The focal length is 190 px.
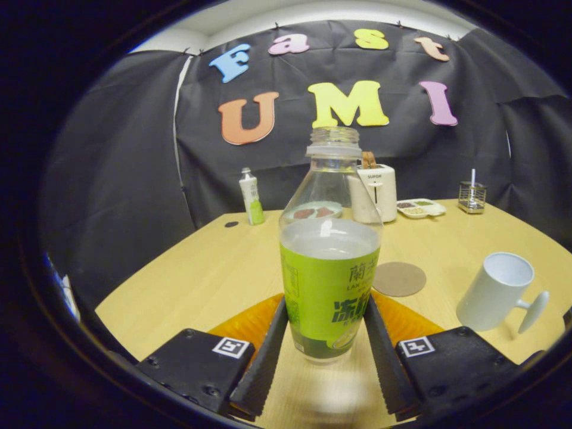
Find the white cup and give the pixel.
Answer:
(496, 292)

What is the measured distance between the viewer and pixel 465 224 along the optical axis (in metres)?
0.347

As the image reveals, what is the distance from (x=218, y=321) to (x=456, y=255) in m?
0.431

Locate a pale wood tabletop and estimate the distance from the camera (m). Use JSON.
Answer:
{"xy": [210, 280], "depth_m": 0.335}

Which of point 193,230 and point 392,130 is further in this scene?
point 193,230

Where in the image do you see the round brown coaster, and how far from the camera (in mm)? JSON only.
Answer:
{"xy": [399, 279], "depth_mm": 239}

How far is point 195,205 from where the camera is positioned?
2.860 feet

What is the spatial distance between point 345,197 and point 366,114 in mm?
786

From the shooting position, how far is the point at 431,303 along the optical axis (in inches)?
6.71

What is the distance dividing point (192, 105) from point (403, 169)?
3.542 feet

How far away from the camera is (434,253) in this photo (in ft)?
0.901

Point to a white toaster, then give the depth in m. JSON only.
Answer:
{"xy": [379, 190], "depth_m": 0.426}

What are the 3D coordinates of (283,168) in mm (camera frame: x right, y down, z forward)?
(-17, -219, 790)

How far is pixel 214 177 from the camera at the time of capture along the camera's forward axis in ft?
2.743

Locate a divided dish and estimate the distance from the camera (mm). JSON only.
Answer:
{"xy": [422, 208], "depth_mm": 479}

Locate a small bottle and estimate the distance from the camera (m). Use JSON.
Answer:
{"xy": [252, 196], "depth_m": 0.605}

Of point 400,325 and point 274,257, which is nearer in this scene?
point 400,325

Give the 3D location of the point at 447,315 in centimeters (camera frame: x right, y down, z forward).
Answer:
(18.9, 14.7, 13.8)

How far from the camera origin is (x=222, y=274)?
1.162 feet

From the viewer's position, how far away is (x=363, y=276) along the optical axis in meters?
0.093

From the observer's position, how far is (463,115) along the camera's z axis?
18.83 inches

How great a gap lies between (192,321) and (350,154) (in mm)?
317

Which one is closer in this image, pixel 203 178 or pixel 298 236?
pixel 298 236
